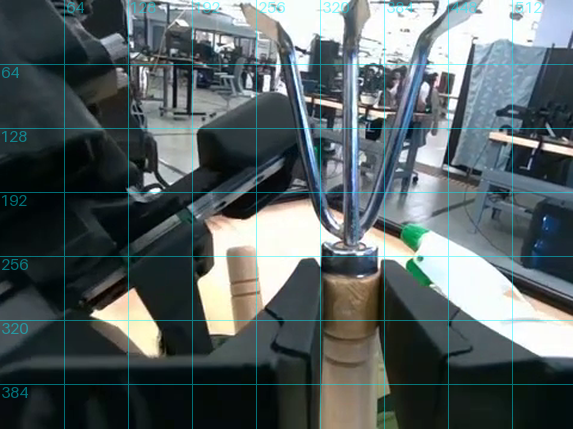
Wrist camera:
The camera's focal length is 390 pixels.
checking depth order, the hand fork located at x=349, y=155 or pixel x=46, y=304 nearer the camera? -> The hand fork located at x=349, y=155
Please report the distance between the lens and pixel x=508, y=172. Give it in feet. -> 9.7 feet
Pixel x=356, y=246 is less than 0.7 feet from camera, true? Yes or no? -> Yes
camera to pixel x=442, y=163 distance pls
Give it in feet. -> 15.0 feet
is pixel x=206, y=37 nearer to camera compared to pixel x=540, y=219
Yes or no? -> No
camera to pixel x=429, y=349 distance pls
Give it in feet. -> 0.2 feet
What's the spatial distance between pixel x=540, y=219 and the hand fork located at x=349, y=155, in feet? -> 10.0 feet
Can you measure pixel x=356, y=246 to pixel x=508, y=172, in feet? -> 11.0 feet
